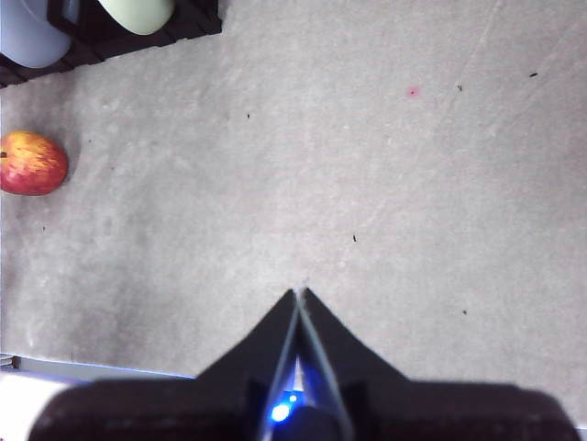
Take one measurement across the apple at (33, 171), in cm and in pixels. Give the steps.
True size ≈ 7.1 cm
Opposite edges: (33, 132), (33, 195)
Size in pixels = 195 - 132 = 63 px
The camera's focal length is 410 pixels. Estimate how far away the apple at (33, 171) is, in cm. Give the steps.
Depth = focal length * true size / size in pixels = 410 * 7.1 / 63 = 46.2 cm
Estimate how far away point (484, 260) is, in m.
0.316
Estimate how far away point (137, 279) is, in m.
0.445
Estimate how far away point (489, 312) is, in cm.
31.1
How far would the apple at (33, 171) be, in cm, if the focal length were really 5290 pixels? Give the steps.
Depth = focal length * true size / size in pixels = 5290 * 7.1 / 63 = 596.2 cm
